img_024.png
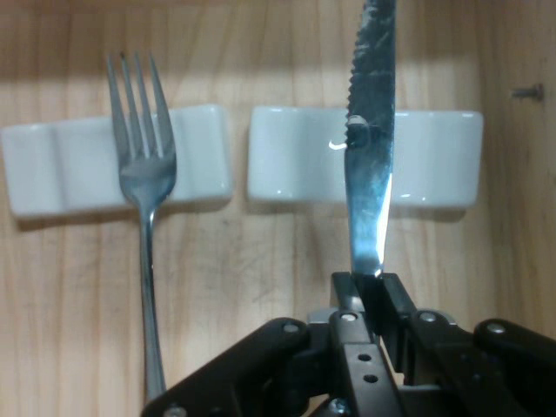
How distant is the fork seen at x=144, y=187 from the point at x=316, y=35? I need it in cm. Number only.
11.6
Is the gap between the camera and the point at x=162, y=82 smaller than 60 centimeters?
yes
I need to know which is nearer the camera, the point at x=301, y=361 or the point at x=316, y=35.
point at x=301, y=361
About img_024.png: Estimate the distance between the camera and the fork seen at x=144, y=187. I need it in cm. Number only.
25.2
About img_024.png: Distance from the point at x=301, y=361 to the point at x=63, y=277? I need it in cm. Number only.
17.3
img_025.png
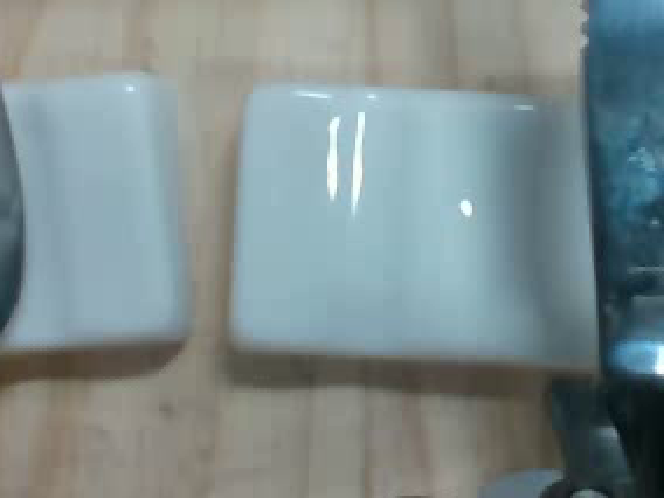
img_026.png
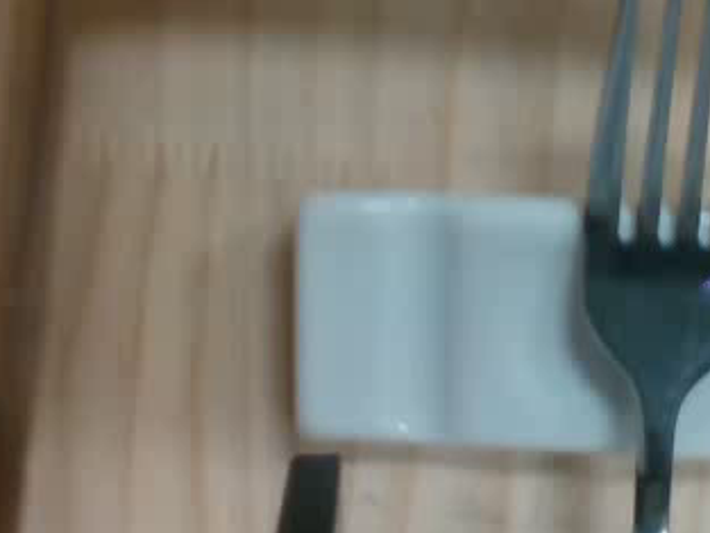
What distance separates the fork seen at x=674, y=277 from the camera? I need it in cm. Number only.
22.9
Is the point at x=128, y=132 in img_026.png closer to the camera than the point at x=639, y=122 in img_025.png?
no
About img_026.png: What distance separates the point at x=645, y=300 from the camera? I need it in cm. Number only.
23.0
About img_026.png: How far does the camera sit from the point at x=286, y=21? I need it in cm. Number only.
25.7
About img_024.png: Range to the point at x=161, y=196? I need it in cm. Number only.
25.3
